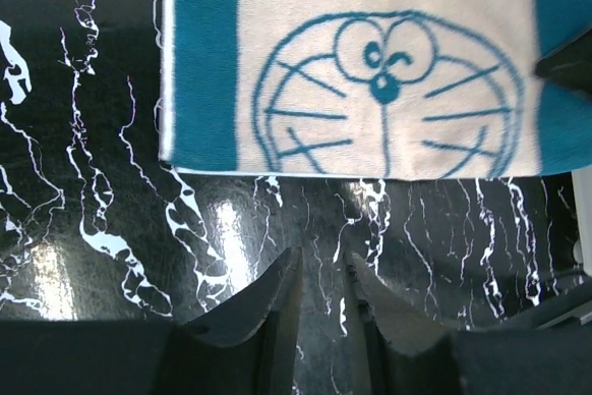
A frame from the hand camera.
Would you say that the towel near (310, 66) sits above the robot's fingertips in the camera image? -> Yes.
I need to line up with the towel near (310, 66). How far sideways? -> 1.2 centimeters left.
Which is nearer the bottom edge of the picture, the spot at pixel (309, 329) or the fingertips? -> The spot at pixel (309, 329).
